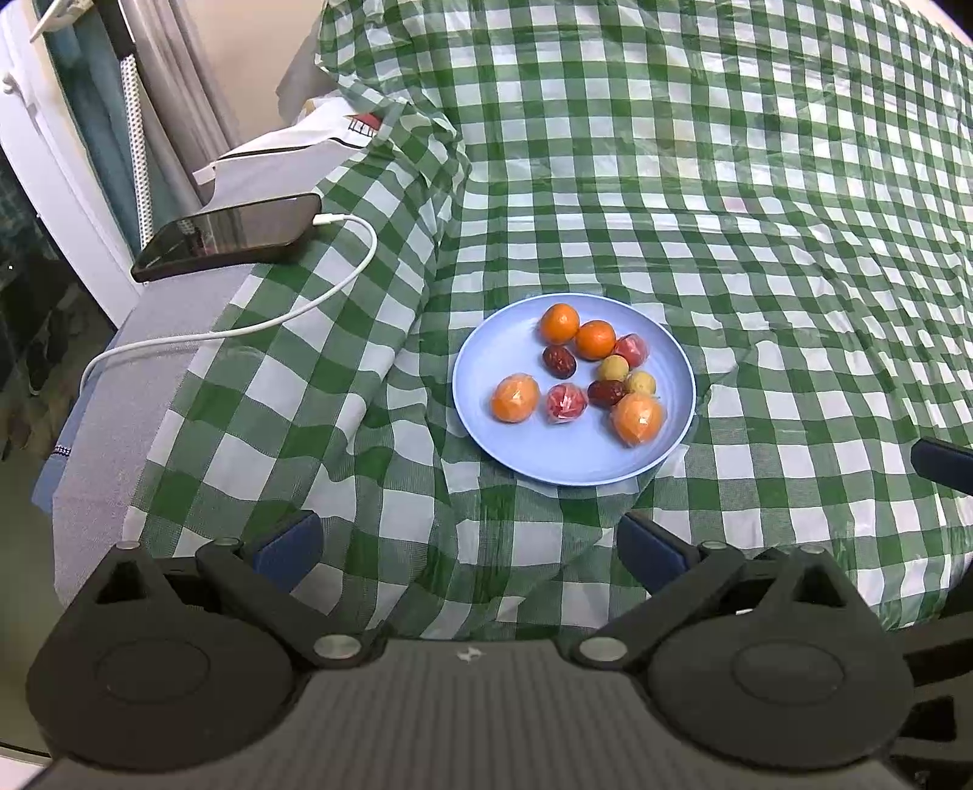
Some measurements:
Q: Could you tell me the width of the light blue plate? Answer in metres. Answer in JSON.
A: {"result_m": 0.198}
Q: Which is the closer of the two, the light blue plate or the green-and-white checked cloth? Answer in JSON.
A: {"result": "light blue plate"}
Q: Tell me how far into the scene the dark phone sits, measured from the camera. Answer in metres. Answer in JSON.
A: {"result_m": 0.292}
Q: How much distance lies between the light blue plate at (565, 456) and the dark phone at (228, 234), point to point? Answer in metres. Answer in JSON.
A: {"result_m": 0.311}
